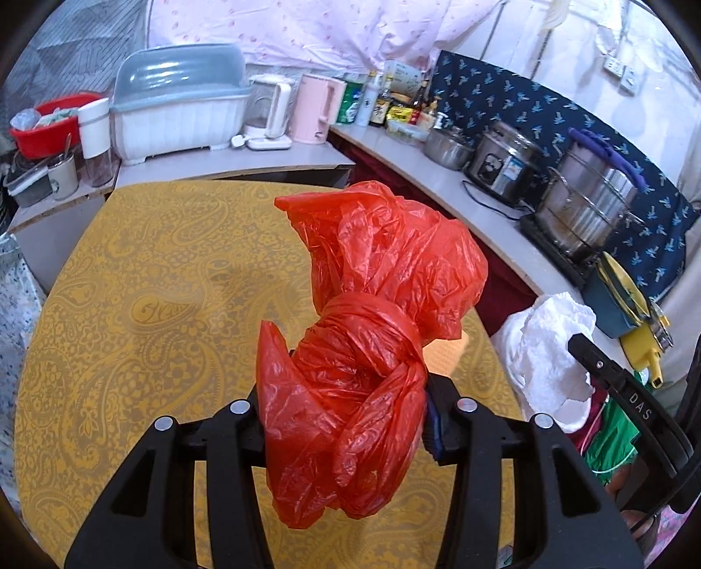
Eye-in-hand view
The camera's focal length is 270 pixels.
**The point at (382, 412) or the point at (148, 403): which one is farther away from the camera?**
The point at (148, 403), I'd say.

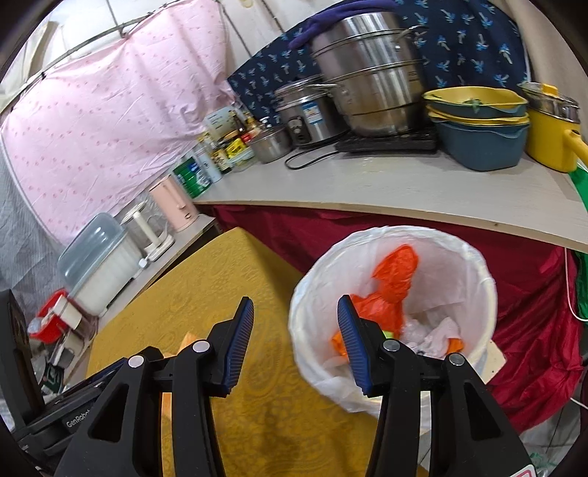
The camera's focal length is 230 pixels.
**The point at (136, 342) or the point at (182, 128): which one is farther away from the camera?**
The point at (182, 128), I'd say.

